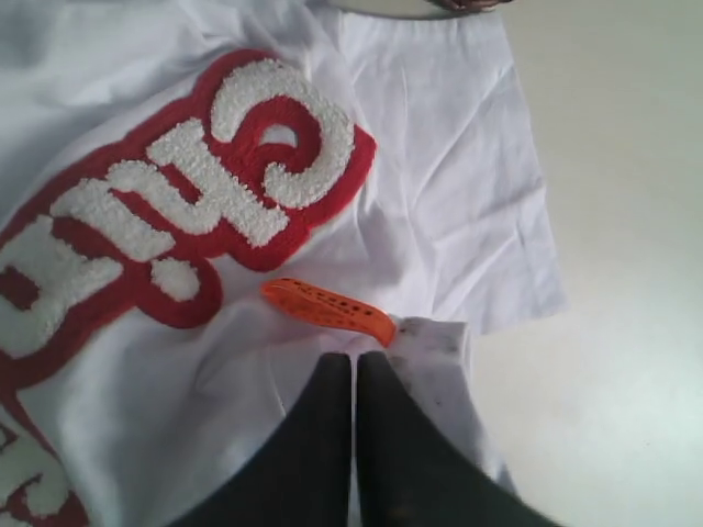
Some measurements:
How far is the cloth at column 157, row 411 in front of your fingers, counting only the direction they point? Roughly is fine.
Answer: 0.06 metres
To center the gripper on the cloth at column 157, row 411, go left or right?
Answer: left
